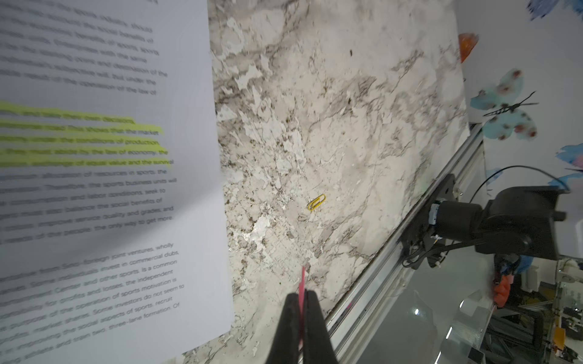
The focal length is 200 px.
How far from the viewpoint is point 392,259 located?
0.326 meters

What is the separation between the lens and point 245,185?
0.610 ft

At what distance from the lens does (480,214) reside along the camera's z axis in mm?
319

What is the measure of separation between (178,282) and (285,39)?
0.223m

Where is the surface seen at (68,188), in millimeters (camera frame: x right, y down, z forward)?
(-136, 1, 123)

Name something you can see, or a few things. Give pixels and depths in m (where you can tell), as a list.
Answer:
- pink paperclip (302, 281)
- yellow-highlighted document (103, 201): 0.132 m

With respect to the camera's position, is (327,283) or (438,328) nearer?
(327,283)

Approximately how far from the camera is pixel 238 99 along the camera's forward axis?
0.177 m

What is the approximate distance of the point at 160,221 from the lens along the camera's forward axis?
0.493ft

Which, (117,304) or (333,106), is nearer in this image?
(117,304)

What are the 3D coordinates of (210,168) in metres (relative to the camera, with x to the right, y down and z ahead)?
(-0.069, -0.013, 0.168)

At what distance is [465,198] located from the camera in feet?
1.564

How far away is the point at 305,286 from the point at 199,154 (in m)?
0.173

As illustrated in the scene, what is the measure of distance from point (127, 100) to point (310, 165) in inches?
6.30

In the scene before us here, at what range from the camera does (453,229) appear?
332mm

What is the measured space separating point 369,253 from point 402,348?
20.5cm

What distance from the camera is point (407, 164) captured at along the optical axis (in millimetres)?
339

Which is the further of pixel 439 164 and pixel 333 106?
pixel 439 164
